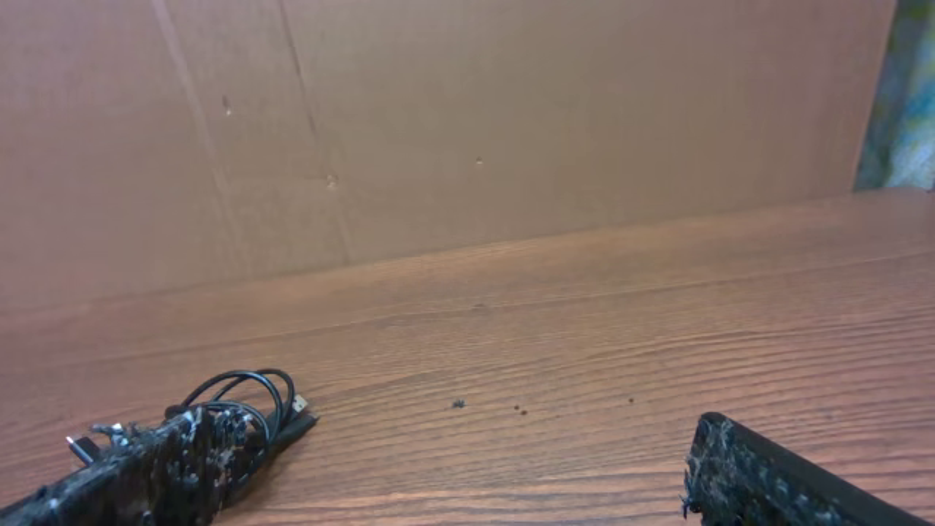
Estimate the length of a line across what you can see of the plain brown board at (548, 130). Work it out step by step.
Actual size ≈ 67.2 cm
Edge pixels: (322, 130), (862, 130)
Size in the image = 862 - 322 = 540 px
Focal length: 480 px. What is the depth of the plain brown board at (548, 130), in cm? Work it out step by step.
Distance from the camera = focal length * actual size / size in the image = 480 * 67.2 / 540 = 59.7 cm
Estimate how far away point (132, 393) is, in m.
0.450
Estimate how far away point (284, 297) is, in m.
0.593
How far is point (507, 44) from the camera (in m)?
0.543
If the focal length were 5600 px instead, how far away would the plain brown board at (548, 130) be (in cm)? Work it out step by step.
Distance from the camera = focal length * actual size / size in the image = 5600 * 67.2 / 540 = 696.9 cm
